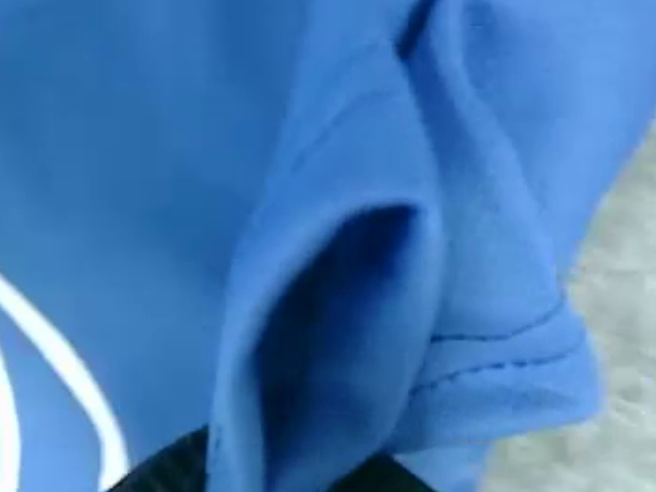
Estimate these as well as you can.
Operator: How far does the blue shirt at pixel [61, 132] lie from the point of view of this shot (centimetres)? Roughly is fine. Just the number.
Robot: 13
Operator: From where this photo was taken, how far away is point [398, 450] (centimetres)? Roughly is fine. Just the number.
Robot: 12
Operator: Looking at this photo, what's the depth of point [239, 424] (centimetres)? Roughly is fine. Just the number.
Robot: 11
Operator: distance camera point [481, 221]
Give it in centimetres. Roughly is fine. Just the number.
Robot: 11
